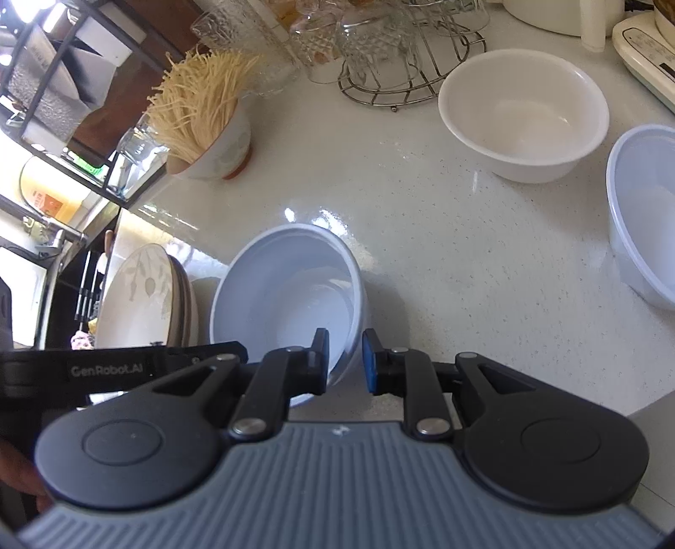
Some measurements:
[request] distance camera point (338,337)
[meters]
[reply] Roughly 0.189 meters.
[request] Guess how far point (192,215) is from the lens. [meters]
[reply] It's roughly 0.366 meters from the lens.
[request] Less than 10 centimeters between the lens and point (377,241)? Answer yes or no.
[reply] No.
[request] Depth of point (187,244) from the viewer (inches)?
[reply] It's 13.6 inches away.
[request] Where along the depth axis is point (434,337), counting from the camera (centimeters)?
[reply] That's 18.3 centimeters.
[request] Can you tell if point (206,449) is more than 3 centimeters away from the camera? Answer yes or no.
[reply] Yes.
